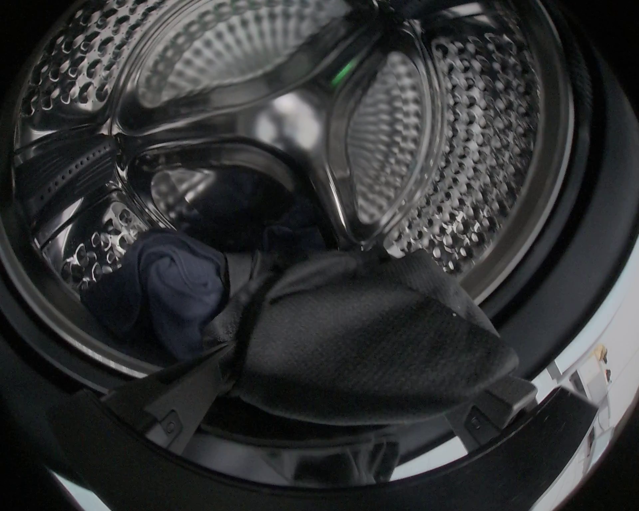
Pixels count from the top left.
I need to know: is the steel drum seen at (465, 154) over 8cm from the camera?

Yes.

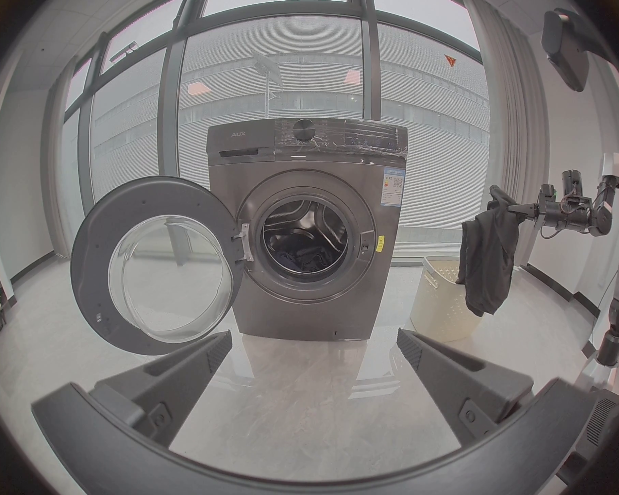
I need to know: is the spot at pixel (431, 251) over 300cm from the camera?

No.

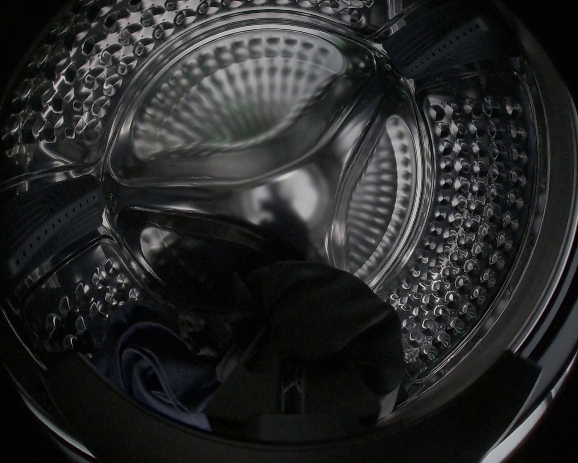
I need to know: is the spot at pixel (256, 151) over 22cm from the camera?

No.

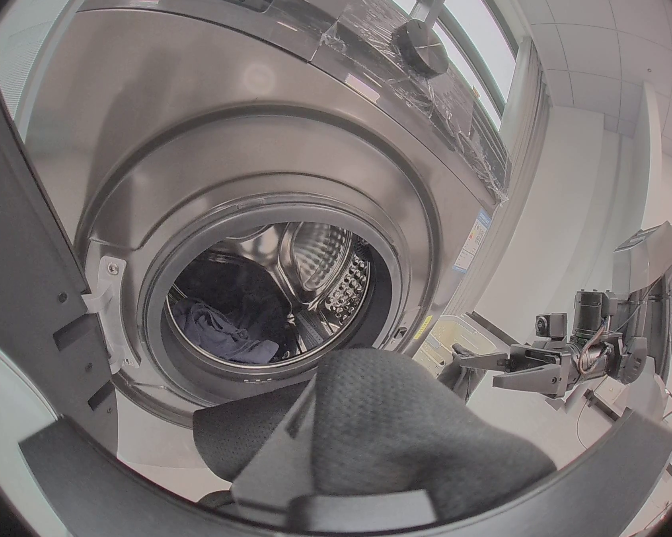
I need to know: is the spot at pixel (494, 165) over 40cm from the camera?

No.

